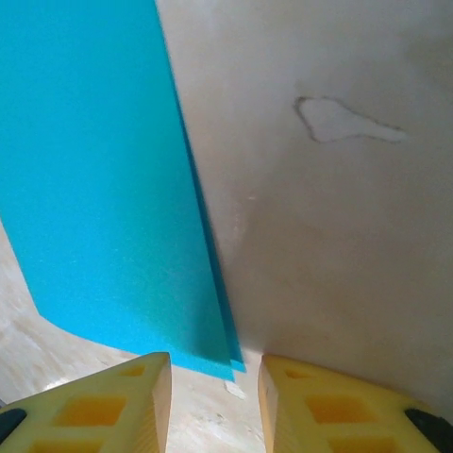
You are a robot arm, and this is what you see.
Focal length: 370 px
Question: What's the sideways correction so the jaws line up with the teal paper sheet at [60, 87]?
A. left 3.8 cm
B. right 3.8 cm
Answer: A

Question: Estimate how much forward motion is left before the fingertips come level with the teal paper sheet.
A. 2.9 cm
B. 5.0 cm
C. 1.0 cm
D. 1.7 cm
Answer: A

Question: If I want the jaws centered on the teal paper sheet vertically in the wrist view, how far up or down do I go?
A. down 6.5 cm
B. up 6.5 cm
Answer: B

